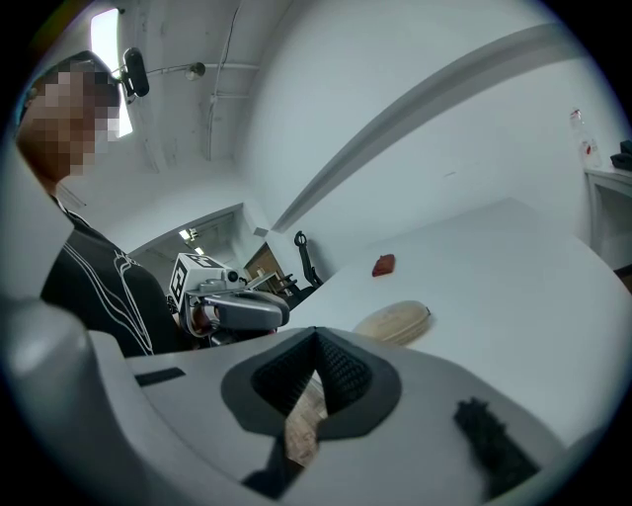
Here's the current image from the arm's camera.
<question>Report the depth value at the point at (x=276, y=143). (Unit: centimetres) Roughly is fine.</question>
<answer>roughly 128 cm</answer>
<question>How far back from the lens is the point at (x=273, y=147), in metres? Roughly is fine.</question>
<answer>roughly 1.33 m</answer>
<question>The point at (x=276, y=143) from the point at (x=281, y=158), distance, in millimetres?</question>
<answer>roughly 174 mm</answer>
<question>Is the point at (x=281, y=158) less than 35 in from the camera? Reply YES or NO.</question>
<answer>NO</answer>
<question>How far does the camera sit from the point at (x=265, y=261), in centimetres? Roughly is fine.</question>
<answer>roughly 321 cm</answer>
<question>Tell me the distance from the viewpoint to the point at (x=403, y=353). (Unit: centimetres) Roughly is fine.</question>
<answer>roughly 7 cm</answer>
